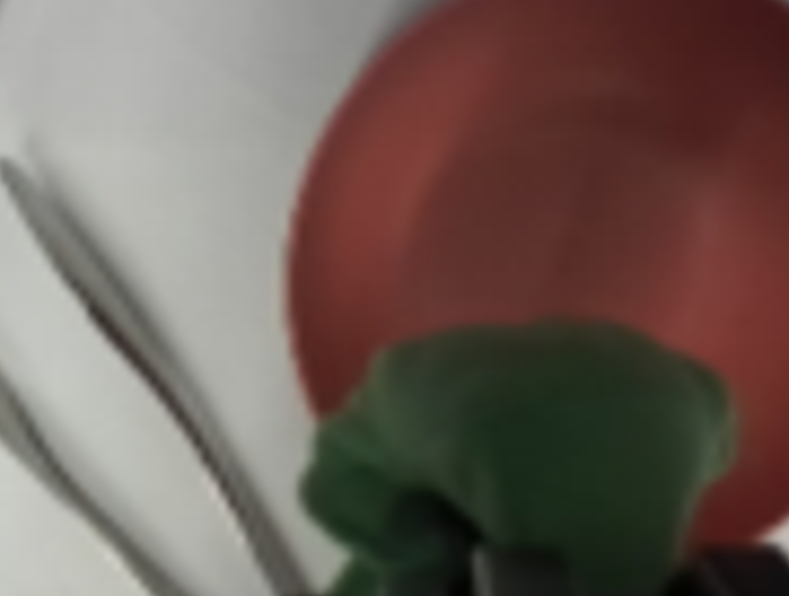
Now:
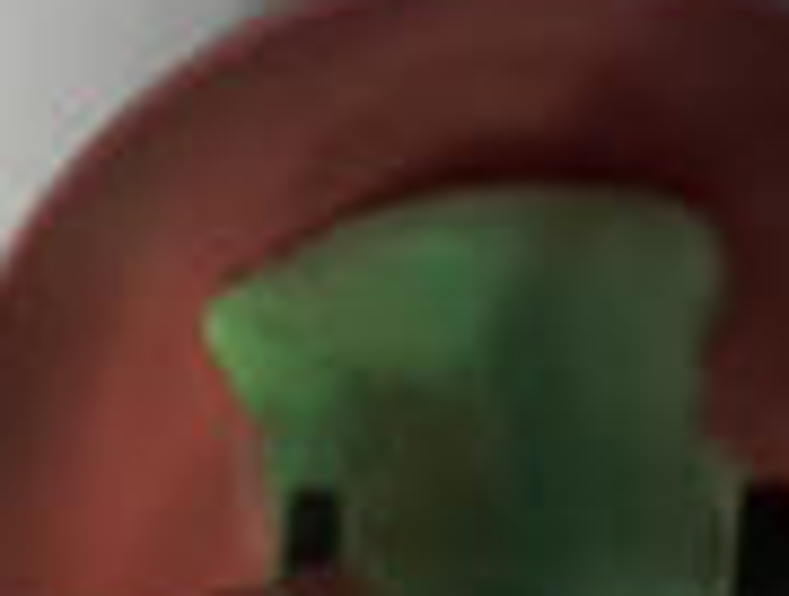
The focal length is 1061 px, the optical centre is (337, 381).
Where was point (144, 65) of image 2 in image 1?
[359, 39]
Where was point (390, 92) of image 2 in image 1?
[513, 42]
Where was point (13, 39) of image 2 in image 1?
[283, 30]
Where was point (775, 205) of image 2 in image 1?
[736, 91]
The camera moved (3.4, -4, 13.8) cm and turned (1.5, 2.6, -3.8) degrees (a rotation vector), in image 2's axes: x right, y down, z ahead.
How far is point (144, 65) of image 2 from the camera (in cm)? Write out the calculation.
In image 1: (359, 39)
Lens distortion: small
Corrected for the turn = (359, 39) rotated by (-1.5, -2.6, 3.8) degrees = (332, 70)
Shift in x = 332 - 144 = 188 px
Pixels from centre = 332 - 337 = -5 px
Depth = (focal length × move right - pixels from centre × move ahead) / shift = (1061 × 3.4 - (-5) × 13.8) / 188 = (3607.4 - (-69)) / 188 = 3676.4 / 188 = 19.6 cm
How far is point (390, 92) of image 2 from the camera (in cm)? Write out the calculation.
In image 1: (513, 42)
Lens distortion: small
Corrected for the turn = (513, 42) rotated by (-1.5, -2.6, 3.8) degrees = (484, 85)
Shift in x = 484 - 390 = 94 px
Pixels from centre = 484 - 337 = 147 px
Depth = (focal length × move right - pixels from centre × move ahead) / shift = (1061 × 3.4 - 147 × 13.8) / 94 = (3607.4 - 2028.6) / 94 = 1578.8 / 94 = 16.8 cm
